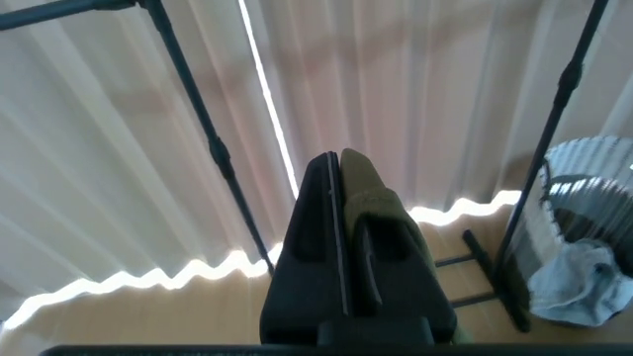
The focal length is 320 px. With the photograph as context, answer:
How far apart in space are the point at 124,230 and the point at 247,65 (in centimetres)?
78.3

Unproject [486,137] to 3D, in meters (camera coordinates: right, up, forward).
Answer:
(0.556, 0.133, 1.024)

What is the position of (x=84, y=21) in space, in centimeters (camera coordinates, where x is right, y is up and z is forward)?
(-48.1, 33.4, 66.9)

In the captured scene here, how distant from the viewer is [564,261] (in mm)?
754

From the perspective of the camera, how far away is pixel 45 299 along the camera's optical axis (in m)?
1.376

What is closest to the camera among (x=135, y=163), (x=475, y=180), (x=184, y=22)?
(x=184, y=22)

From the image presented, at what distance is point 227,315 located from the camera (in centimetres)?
123.8

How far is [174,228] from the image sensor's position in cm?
116.4

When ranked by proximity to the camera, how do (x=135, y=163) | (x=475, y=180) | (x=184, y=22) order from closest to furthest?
(x=184, y=22), (x=135, y=163), (x=475, y=180)

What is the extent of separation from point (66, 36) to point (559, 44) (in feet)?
3.908

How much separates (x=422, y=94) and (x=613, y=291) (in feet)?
2.101

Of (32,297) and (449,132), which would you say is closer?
(449,132)

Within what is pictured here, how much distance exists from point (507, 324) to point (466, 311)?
0.420ft

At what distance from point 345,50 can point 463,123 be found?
44.9 cm

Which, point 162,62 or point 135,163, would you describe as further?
point 135,163

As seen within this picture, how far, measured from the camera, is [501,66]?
86.2 centimetres

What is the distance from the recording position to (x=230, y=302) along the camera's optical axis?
127.4 cm

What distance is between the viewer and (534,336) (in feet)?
3.302

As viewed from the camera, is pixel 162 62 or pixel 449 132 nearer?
pixel 162 62

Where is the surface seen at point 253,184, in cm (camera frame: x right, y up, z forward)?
(-19.0, -1.6, 103.4)

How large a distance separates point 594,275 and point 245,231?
1.021m

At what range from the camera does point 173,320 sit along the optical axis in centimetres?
125.9

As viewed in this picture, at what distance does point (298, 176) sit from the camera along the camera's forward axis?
1.048 meters
